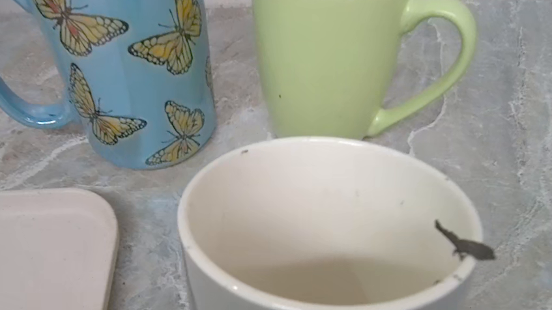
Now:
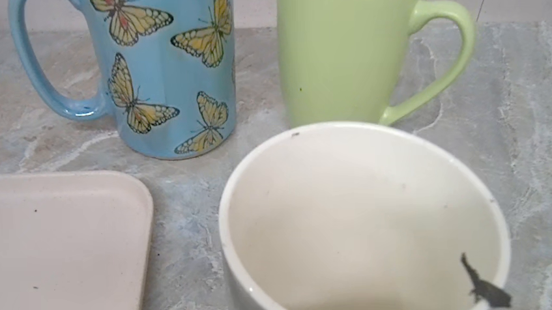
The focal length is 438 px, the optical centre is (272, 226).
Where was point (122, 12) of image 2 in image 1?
[71, 21]
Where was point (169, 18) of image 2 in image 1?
[123, 26]
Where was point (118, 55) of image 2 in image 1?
[73, 65]
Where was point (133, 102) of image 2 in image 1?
[96, 113]
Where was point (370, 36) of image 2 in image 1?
[354, 39]
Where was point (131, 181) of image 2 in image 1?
[96, 199]
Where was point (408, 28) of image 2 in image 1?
[398, 28]
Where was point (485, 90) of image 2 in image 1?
[496, 80]
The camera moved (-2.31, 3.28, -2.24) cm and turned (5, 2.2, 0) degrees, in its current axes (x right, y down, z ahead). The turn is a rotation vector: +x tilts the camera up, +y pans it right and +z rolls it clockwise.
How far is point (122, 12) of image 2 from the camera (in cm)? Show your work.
In image 1: (71, 21)
Lens distortion: small, but non-square pixels can throw off triangulation
Depth ≈ 23.2 cm
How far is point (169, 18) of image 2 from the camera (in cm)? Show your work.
In image 1: (123, 26)
Lens distortion: small, but non-square pixels can throw off triangulation
Depth ≈ 23.4 cm
